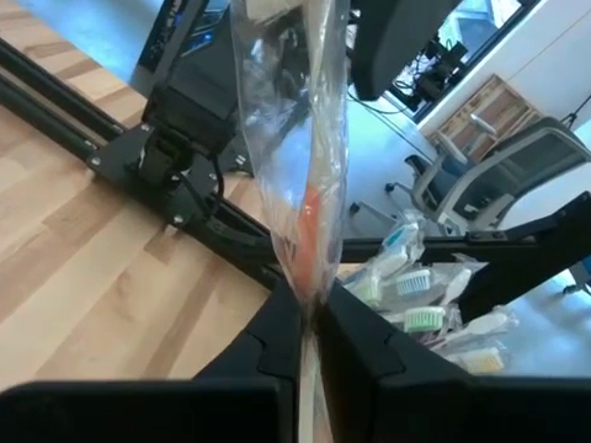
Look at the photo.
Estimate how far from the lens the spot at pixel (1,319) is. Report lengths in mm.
approx. 288 mm

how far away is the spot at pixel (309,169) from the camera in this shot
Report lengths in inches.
approx. 3.4 in

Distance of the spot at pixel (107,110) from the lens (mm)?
approx. 519 mm

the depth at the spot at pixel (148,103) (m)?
approx. 0.386 m

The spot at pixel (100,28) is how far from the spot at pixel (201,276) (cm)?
approx. 243.8 cm

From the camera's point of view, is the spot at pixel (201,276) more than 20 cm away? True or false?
true

